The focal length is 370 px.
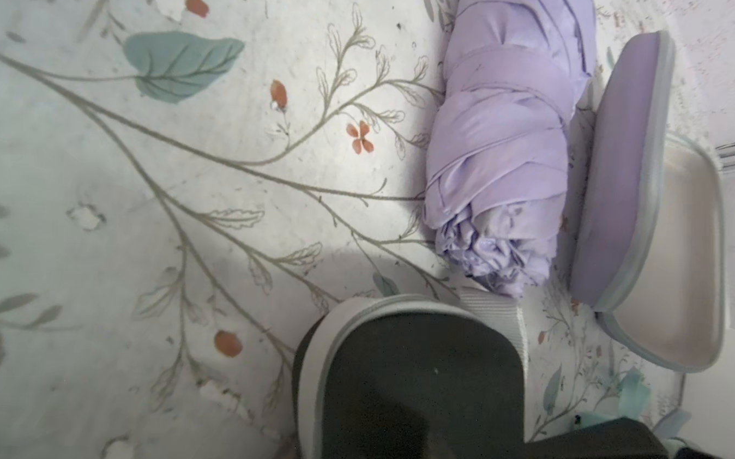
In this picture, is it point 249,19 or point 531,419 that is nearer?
point 249,19

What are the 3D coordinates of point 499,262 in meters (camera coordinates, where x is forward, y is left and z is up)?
(0.135, -0.049, -0.012)

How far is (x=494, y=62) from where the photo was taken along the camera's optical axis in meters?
0.146

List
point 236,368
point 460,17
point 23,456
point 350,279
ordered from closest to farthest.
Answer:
point 23,456, point 236,368, point 350,279, point 460,17

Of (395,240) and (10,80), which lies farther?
(395,240)

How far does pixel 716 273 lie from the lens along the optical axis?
0.261 metres

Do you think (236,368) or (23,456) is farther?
(236,368)

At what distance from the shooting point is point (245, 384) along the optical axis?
0.093 m

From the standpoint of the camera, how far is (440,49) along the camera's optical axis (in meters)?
0.161

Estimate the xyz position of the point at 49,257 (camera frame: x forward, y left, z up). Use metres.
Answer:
(0.075, 0.065, -0.005)

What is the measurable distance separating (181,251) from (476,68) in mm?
124

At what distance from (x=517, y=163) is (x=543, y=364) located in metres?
0.106

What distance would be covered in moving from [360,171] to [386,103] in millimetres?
29

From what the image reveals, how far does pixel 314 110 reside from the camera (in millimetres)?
117

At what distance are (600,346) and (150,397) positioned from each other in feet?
0.795

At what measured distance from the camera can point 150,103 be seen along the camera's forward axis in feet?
0.294

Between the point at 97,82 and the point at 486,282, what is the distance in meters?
0.138

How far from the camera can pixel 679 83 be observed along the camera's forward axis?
1.524ft

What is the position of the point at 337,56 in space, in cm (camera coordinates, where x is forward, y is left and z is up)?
(12.6, 1.0, 5.4)

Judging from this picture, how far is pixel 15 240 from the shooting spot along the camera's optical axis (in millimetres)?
72

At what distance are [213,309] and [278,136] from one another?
0.161ft

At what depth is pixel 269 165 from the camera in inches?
4.15

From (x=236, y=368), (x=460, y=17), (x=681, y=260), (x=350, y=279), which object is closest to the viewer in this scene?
(x=236, y=368)
